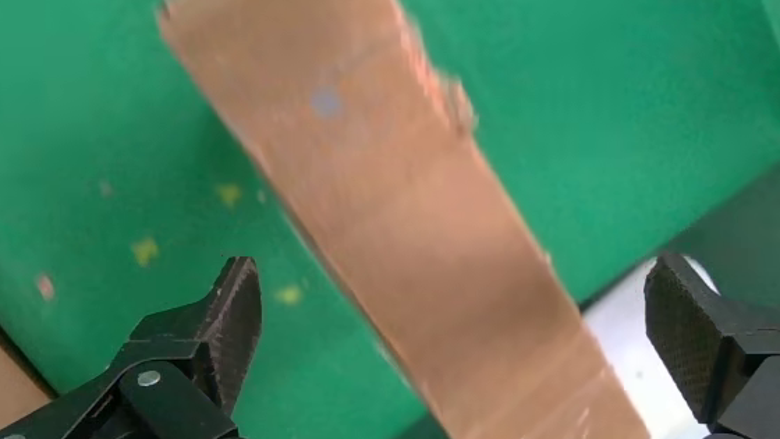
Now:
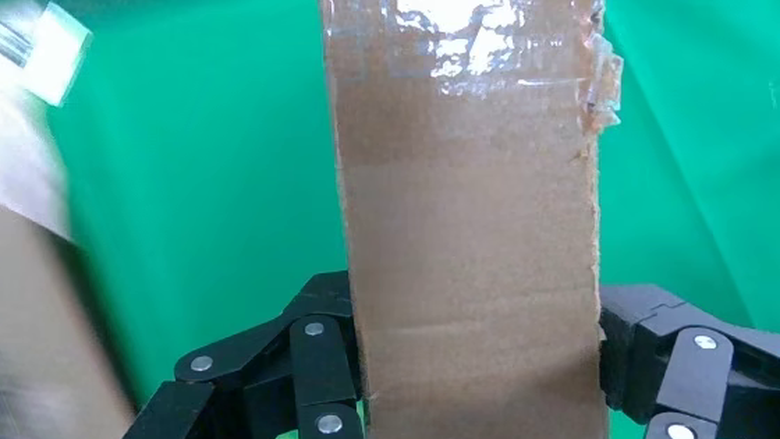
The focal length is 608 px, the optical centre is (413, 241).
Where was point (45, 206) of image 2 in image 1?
out of view
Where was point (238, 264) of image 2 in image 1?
out of view
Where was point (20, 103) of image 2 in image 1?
out of view
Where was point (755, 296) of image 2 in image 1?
[757, 6]
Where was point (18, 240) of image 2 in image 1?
out of view
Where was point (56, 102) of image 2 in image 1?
out of view
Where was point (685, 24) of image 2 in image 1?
out of view
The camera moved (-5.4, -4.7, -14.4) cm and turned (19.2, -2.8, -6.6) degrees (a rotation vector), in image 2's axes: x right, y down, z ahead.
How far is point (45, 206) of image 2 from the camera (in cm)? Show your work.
Same point in image 1: out of view, so can't triangulate
Depth ~ 46.1 cm
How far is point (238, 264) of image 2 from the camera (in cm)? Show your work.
Same point in image 1: out of view, so can't triangulate
Depth ~ 49.7 cm
